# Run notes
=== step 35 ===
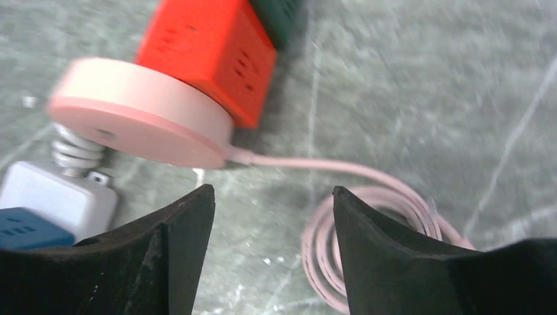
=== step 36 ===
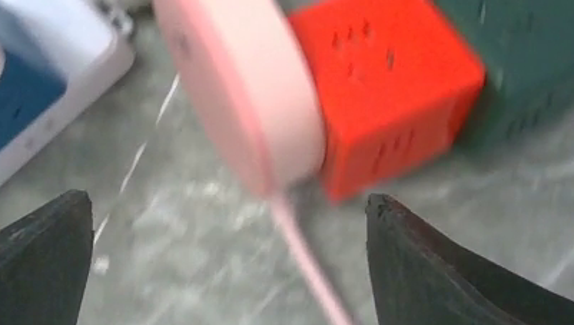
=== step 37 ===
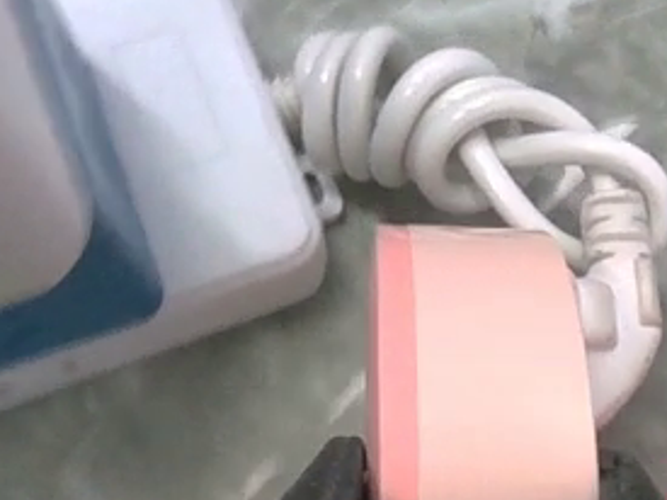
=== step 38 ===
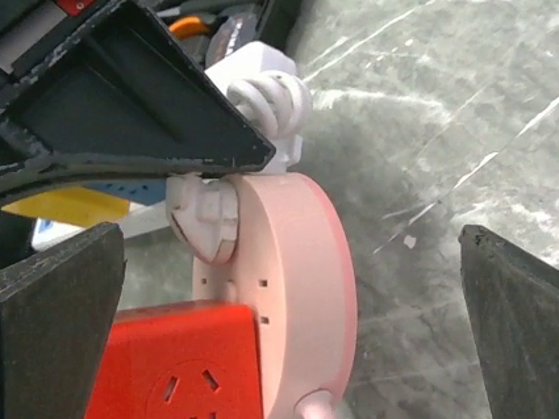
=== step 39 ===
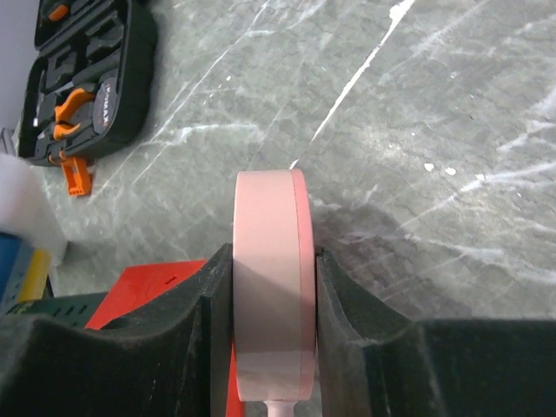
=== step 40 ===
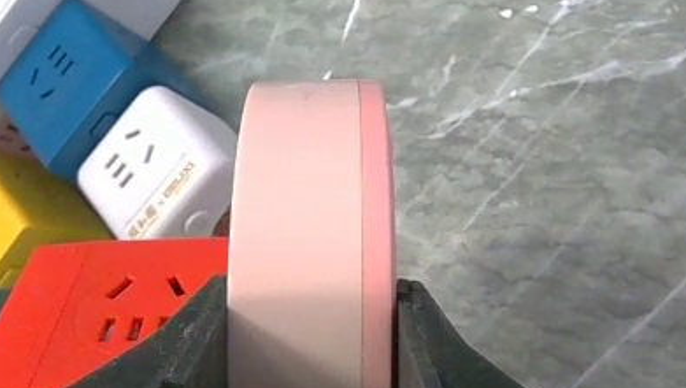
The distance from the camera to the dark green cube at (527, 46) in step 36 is 23 cm.
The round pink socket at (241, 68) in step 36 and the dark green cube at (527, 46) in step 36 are 11 cm apart.
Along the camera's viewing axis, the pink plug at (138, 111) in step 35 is 14 cm out.
